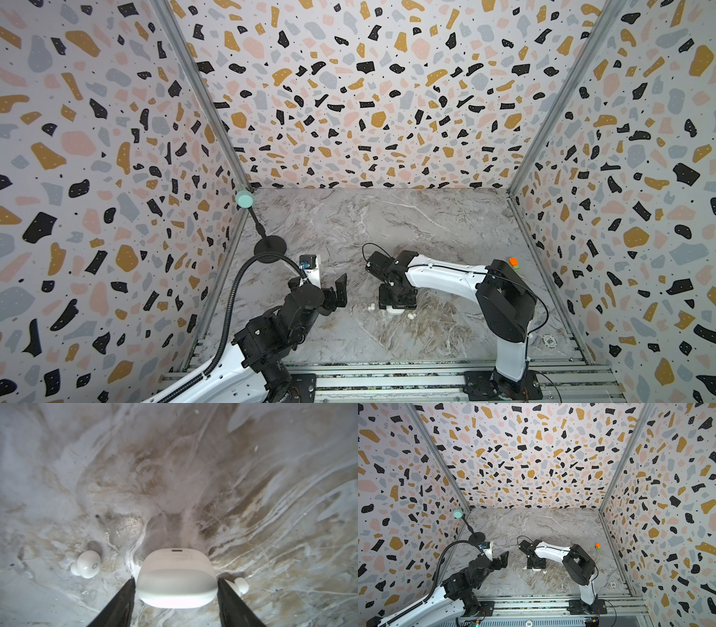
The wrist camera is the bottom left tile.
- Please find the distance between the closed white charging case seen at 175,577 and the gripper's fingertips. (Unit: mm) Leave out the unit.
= 16
